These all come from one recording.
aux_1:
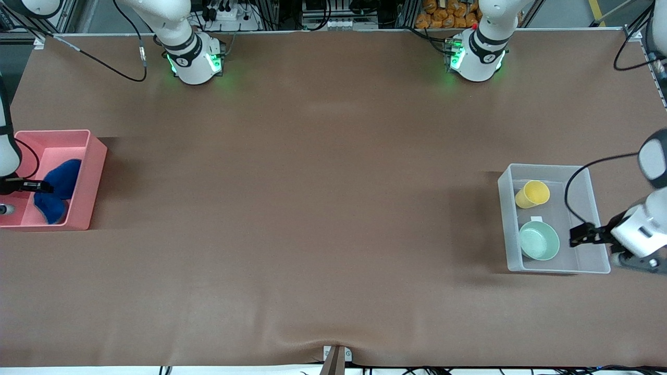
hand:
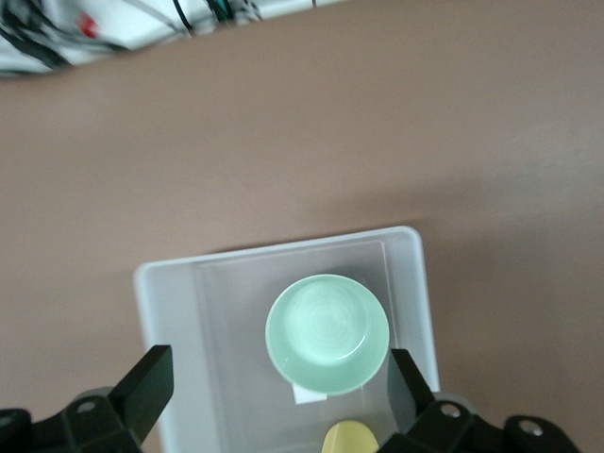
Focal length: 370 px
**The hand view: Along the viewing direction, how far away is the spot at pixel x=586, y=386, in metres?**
Roughly 0.382 meters from the viewpoint.

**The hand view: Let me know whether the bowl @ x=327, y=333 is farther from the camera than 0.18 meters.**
yes

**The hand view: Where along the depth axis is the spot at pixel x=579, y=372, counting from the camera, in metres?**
That's 0.382 meters.

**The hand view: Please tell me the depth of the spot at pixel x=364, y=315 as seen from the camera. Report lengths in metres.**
Close to 0.395 meters.

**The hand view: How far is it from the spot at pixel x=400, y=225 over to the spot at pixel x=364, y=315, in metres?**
That's roughly 0.105 meters.

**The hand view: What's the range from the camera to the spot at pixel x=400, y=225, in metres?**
I'd estimate 0.393 meters.

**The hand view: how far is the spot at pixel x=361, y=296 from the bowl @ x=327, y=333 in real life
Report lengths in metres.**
Roughly 0.056 meters.

